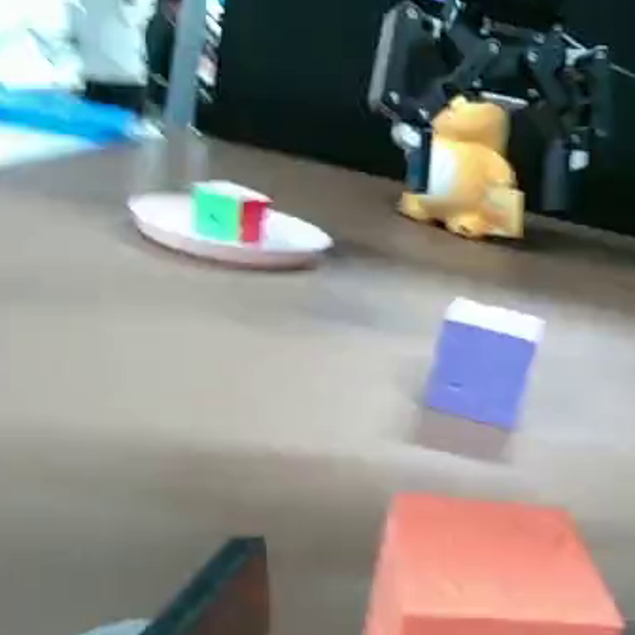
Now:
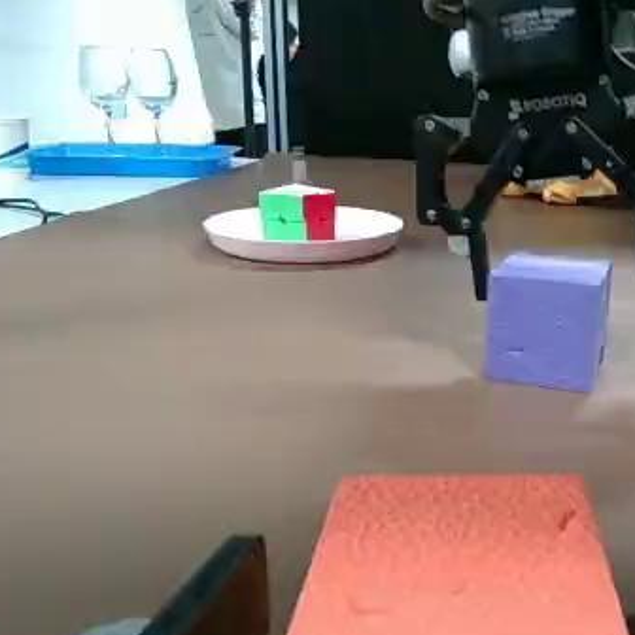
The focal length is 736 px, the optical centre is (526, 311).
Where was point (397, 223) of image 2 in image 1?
[324, 239]
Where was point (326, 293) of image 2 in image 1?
[262, 301]
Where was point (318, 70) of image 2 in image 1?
[235, 56]
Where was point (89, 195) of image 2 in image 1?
out of view
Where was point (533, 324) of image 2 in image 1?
[474, 365]
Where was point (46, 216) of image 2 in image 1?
out of view
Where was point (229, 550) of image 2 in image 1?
on the gripper
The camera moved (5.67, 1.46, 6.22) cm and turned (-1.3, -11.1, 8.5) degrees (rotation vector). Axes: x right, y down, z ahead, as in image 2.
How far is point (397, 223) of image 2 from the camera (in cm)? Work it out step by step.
Match in image 1: (324, 239)
Lens distortion: small
Corrected for the turn = (324, 239) rotated by (1.3, 11.1, -8.5) degrees = (461, 244)
Parallax in x = 461 - 397 = 64 px
Pixels from centre = 461 - 526 = -65 px
Depth = (focal length * move right - pixels from centre * move ahead) / parallax = (736 * 5.67 - (-65) * 6.22) / 64 = (4173.12 - (-404.3)) / 64 = 4577.42 / 64 = 71.5 cm
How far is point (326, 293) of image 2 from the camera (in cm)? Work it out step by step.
Match in image 1: (262, 301)
Lens distortion: small
Corrected for the turn = (262, 301) rotated by (1.3, 11.1, -8.5) degrees = (414, 312)
Parallax in x = 414 - 326 = 88 px
Pixels from centre = 414 - 526 = -112 px
Depth = (focal length * move right - pixels from centre * move ahead) / parallax = (736 * 5.67 - (-112) * 6.22) / 88 = (4173.12 - (-696.64)) / 88 = 4869.76 / 88 = 55.3 cm
